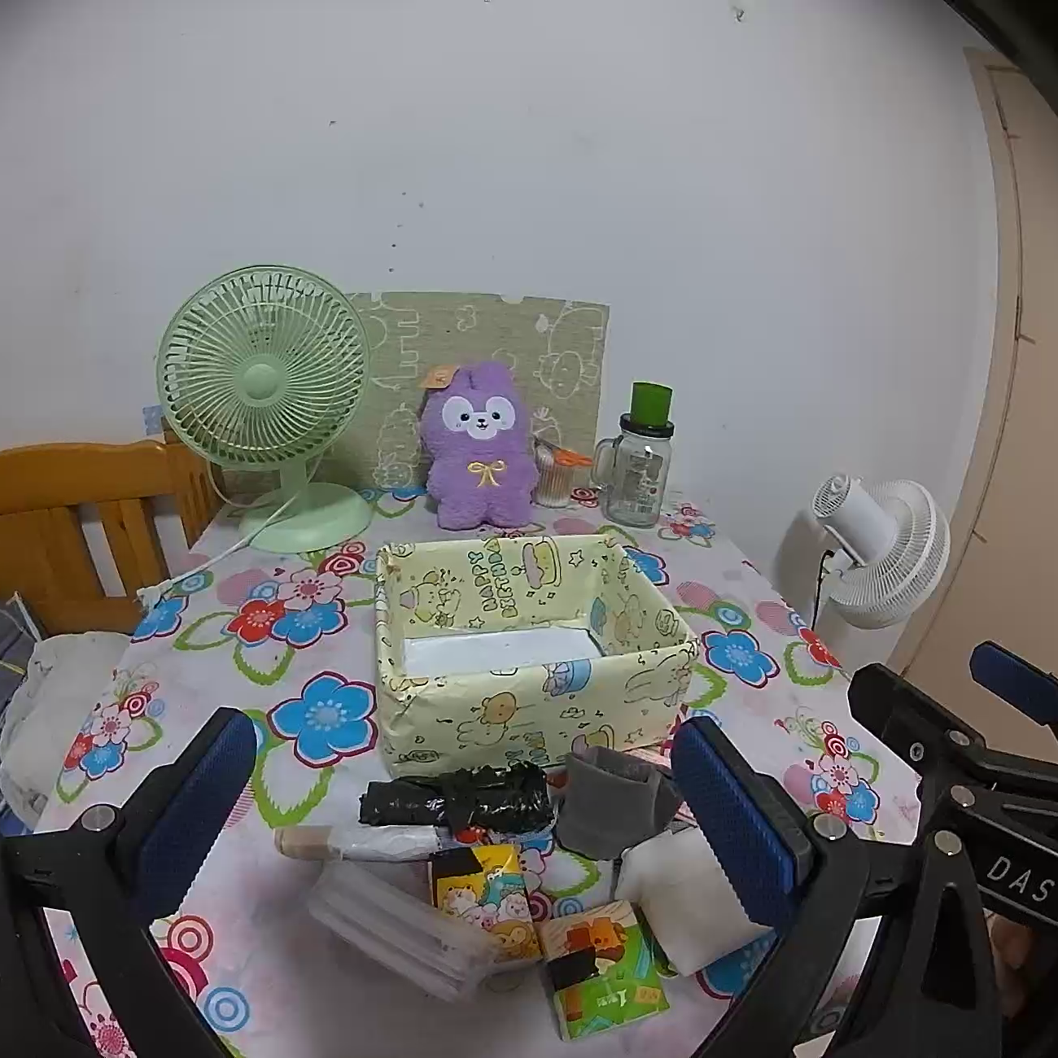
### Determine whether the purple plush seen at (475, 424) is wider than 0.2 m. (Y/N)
N

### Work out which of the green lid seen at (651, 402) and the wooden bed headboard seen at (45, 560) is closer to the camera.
the green lid

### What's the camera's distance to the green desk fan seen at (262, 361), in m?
about 0.410 m

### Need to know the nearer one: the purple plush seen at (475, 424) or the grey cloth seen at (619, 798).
the grey cloth

